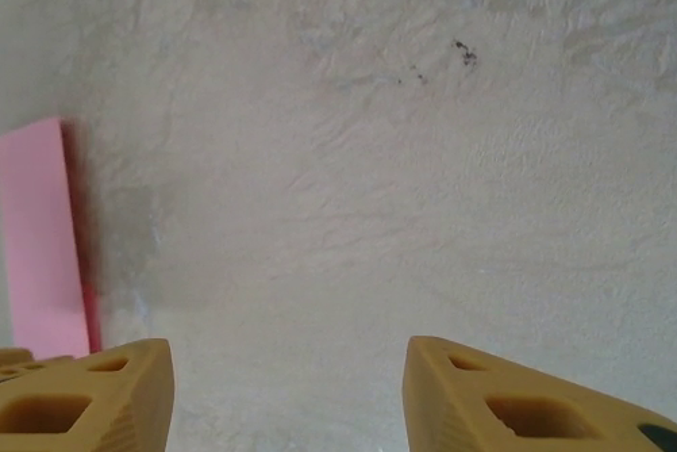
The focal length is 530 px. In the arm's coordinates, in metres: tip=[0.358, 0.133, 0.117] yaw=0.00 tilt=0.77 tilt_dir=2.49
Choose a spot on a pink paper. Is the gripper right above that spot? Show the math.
Pink paper: pixel (47, 307)
Where the gripper would land: (485, 264)
Error right in the image ≈ -0.294 m
Error up in the image ≈ -0.070 m
Image right, in the arm's axes = (cos(yaw), sin(yaw)) = (cos(0.00), sin(0.00)) = (1.000, 0.000)
Image up, in the arm's axes = (-sin(yaw), cos(yaw)) = (0.000, 1.000)
Move = error right × image right + error up × image up = -0.294 × (1.000, 0.000) + (-0.070) × (0.000, 1.000) = (-0.294, -0.070) m
Goal = tip + move = (0.358, 0.133) + (-0.294, -0.070) = (0.064, 0.063) m
Length of the move = √((-0.294)² + (-0.070)²) = 0.302 m
Lined up (within 0.02 m)? 0.302 ≥ 0.02, so no
